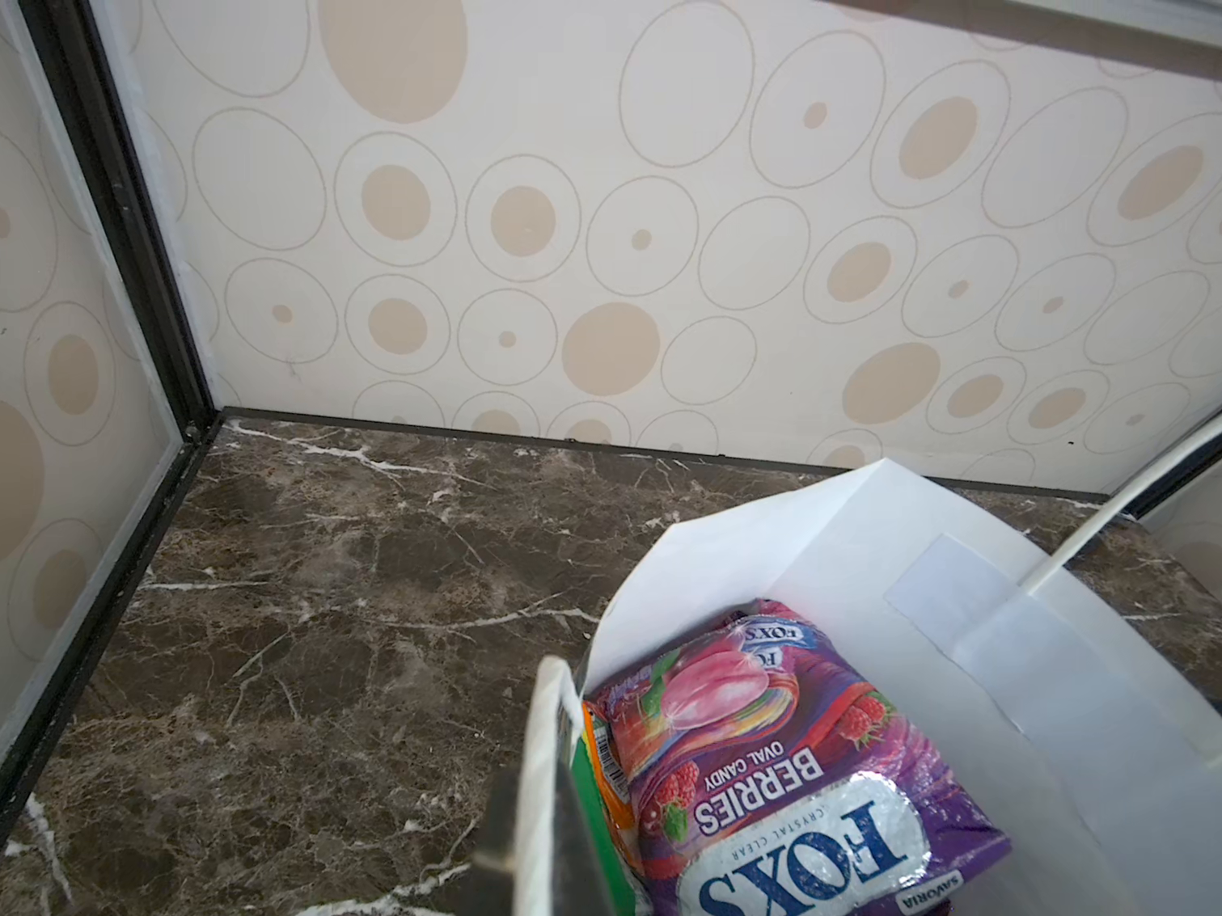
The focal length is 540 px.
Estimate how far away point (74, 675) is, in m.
0.413
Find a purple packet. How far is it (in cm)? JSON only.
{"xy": [815, 830], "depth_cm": 20.0}
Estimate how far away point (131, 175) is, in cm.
42.7
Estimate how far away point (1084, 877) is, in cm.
18.6
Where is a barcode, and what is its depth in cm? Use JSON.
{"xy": [599, 725], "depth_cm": 28.4}
